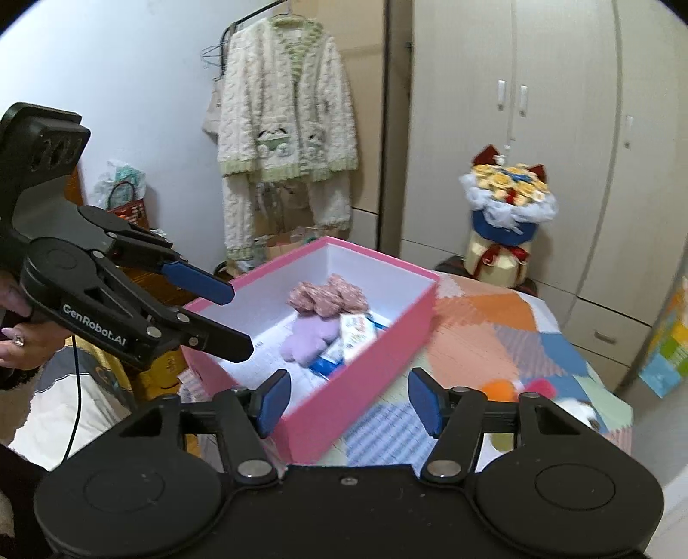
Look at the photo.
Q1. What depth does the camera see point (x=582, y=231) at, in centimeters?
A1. Approximately 80.2 cm.

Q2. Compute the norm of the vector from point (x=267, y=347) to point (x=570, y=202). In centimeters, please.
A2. They're about 95.6 cm apart.

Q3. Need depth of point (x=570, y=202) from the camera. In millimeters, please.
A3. About 787 mm.

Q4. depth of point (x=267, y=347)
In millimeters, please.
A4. It's about 450 mm away.

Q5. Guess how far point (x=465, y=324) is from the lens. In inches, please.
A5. 18.6 in or so.

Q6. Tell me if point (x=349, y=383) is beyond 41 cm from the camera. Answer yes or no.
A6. no

